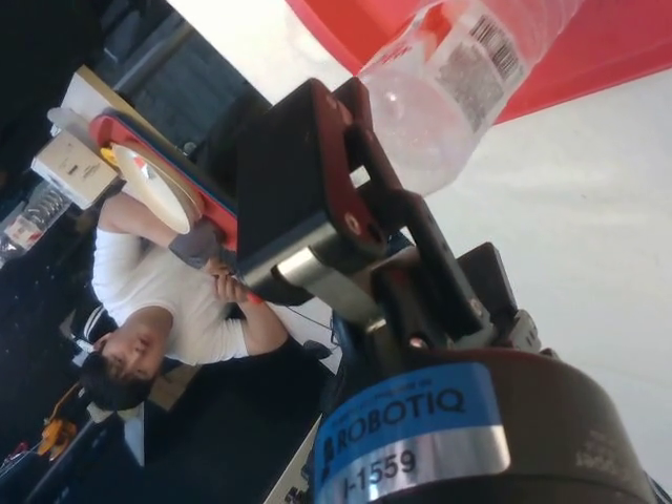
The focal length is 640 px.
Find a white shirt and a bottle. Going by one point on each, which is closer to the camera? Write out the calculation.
White shirt: pixel (133, 278), depth ≈ 186.1 cm
Bottle: pixel (442, 81), depth ≈ 26.2 cm
Depths: 26.2 < 186.1
Answer: bottle
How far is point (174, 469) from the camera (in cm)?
316.0
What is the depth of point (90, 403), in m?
3.182
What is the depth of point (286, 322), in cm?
185.8
